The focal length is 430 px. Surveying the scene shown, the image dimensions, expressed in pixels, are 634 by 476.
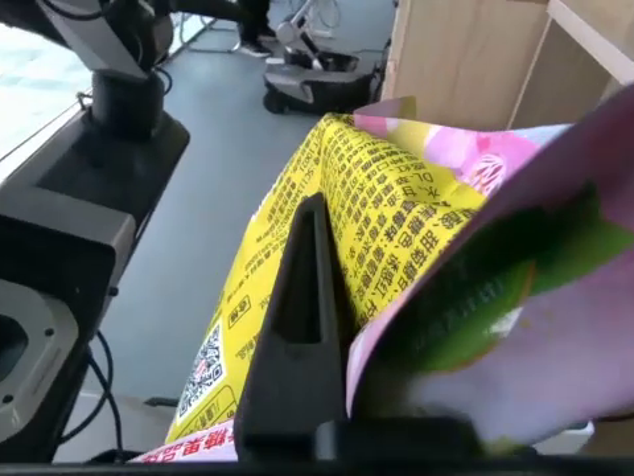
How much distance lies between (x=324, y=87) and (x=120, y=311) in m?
1.522

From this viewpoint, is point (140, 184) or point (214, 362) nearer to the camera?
point (214, 362)

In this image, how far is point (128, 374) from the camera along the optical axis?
119.2 cm

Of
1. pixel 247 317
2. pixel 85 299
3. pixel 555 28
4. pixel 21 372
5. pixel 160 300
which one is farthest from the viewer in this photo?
pixel 160 300

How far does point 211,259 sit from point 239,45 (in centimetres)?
211.4

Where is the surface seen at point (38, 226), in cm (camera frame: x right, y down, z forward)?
(-26.6, -1.1, 40.3)

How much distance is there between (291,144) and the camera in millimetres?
2170

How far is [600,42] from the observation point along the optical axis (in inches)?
21.94

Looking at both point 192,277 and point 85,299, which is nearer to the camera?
point 85,299

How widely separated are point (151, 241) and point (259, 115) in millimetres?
1083

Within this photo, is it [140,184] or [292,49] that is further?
[292,49]

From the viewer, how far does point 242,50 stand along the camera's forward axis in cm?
304.4

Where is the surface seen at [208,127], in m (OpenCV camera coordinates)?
(-0.568, -0.575, 2.233)

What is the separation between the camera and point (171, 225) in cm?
166.4

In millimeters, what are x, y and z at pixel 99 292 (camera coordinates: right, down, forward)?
(-209, 53, 409)

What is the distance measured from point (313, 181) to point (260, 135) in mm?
2161

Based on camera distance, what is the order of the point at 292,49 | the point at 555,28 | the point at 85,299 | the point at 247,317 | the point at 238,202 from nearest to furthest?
the point at 247,317, the point at 85,299, the point at 555,28, the point at 238,202, the point at 292,49

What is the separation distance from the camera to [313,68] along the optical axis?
2.393 m

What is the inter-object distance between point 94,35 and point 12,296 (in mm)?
271

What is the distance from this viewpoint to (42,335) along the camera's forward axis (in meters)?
0.348

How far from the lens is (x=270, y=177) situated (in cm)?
195.2

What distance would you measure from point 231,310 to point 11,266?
37.0 centimetres

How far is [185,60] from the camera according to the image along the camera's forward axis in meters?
2.850
